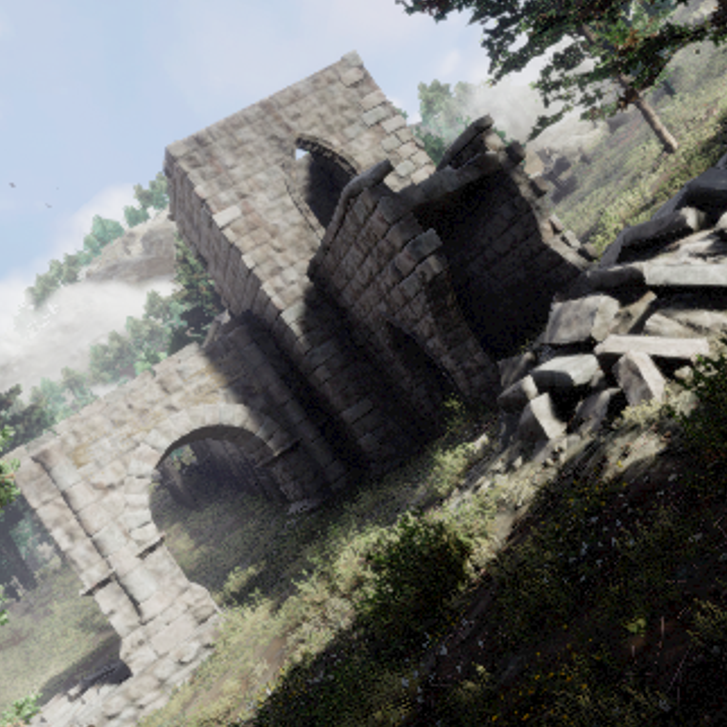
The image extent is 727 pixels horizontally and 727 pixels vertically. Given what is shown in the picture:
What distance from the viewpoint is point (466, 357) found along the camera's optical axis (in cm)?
1349

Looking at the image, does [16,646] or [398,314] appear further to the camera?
[16,646]

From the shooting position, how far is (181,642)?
1704 centimetres

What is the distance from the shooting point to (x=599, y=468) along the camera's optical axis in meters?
6.72

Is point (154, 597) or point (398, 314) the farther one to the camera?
point (154, 597)

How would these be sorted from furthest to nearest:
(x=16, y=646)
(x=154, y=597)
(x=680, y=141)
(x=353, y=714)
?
(x=16, y=646), (x=680, y=141), (x=154, y=597), (x=353, y=714)

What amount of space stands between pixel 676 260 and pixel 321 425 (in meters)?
12.7

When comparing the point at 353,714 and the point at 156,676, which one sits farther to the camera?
the point at 156,676

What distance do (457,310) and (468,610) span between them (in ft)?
24.1

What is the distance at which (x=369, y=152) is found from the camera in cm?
1928

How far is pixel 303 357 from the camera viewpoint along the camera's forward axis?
60.9 ft

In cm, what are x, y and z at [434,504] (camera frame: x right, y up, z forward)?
(121, -235, 1216)

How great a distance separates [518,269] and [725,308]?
343 inches

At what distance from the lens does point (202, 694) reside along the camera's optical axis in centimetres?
1366

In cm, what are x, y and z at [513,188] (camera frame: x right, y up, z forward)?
(310, 361, 1466)

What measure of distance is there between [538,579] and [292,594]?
977 cm

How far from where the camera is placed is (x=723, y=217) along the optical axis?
8.32m

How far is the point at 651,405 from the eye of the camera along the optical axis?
6.90 metres

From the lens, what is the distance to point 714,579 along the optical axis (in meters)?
4.37

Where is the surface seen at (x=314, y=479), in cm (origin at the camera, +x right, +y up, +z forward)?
(-129, -315, 1987)

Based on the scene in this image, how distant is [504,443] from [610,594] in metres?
5.63

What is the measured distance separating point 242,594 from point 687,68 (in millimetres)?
38520

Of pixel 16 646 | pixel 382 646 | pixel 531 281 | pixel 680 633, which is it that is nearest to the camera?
pixel 680 633
